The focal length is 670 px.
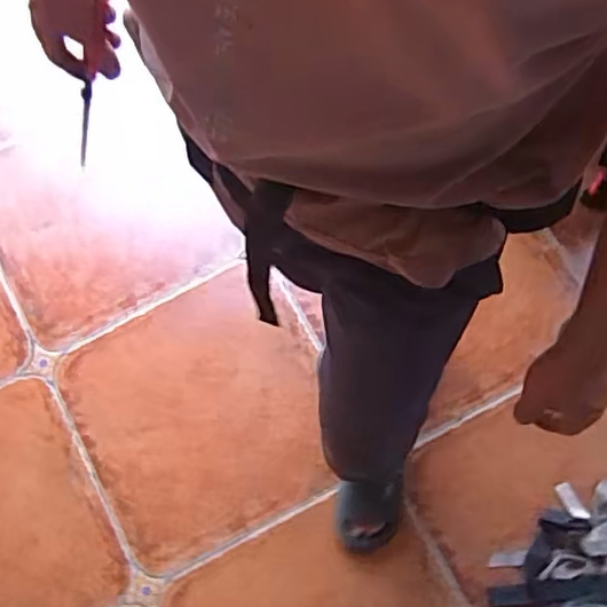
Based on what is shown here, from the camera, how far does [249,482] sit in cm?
118.8

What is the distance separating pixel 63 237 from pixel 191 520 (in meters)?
0.625

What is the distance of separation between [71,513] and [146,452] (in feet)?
0.576

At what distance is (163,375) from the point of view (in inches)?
49.69

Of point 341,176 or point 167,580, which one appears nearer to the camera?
point 341,176

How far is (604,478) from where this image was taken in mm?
1140

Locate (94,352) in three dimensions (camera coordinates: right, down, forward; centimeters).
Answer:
(-40.5, 9.8, 128.8)

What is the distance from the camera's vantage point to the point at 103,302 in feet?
4.361

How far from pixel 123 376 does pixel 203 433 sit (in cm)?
19.1

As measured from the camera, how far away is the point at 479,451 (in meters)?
1.184

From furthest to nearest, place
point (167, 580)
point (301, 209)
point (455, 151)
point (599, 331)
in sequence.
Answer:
1. point (167, 580)
2. point (301, 209)
3. point (599, 331)
4. point (455, 151)

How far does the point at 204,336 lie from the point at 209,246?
0.182m

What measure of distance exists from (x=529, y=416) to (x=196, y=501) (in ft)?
2.465

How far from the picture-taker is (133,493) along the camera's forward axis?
1.184 metres

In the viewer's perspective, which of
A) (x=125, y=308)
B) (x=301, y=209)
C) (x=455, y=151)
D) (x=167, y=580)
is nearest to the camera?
(x=455, y=151)

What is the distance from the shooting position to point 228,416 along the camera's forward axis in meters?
1.237

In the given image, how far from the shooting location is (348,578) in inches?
43.61

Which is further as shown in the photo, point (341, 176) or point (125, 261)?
point (125, 261)

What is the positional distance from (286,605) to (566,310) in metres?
0.748

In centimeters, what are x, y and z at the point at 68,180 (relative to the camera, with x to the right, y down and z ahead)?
(-48.5, -24.4, 142.3)

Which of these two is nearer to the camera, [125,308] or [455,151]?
[455,151]

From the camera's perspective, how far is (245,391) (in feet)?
4.125

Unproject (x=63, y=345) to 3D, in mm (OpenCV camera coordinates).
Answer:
(-468, 85, 1296)
